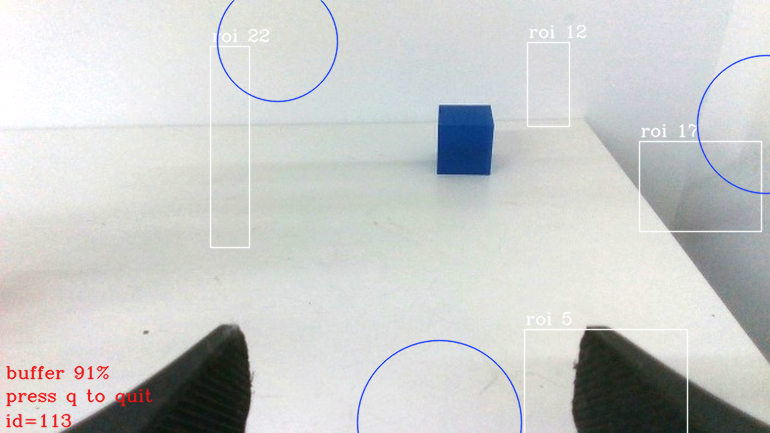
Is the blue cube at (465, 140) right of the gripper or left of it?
right

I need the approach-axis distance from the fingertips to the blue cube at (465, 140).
39.2 cm

